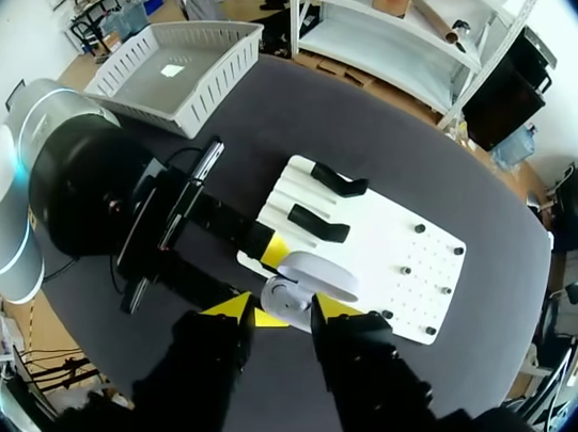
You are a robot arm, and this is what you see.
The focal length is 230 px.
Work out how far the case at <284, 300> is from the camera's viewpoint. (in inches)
4.7
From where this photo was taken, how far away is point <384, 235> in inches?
10.7
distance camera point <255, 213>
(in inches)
11.2
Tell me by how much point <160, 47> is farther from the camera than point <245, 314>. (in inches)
11.3
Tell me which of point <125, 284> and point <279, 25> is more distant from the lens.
point <279, 25>
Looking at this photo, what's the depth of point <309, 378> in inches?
9.2
